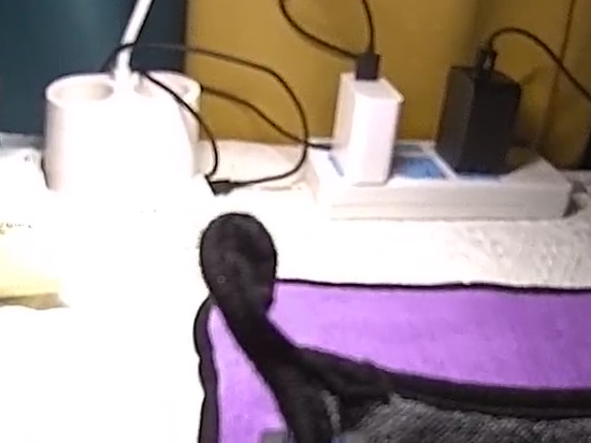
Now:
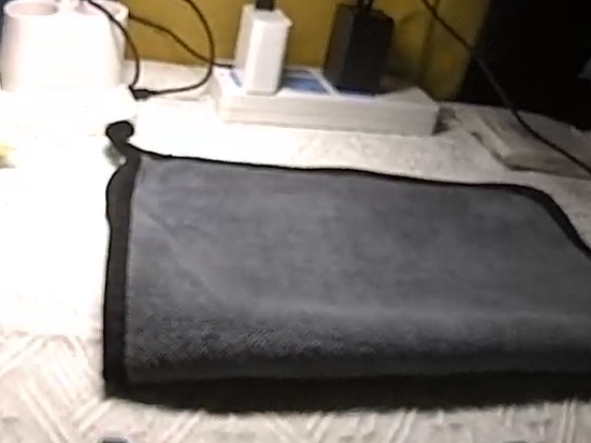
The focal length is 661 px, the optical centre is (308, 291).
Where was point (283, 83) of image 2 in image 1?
[394, 169]
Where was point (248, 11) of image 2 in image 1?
[347, 81]
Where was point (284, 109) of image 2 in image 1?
[397, 200]
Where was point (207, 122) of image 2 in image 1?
[307, 218]
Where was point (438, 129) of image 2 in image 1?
[570, 210]
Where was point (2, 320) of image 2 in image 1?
out of view
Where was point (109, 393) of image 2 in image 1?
out of view
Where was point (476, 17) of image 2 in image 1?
out of view
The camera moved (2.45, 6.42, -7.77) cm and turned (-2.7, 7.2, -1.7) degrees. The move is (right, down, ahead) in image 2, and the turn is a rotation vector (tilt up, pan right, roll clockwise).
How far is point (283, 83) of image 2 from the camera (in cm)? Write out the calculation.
Same point in image 1: (394, 169)
Lens distortion: too large to triangulate
Depth by eye ≈ 50.9 cm
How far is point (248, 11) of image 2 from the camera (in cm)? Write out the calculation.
Same point in image 1: (347, 81)
Lens distortion: too large to triangulate
Depth by eye ≈ 46.4 cm
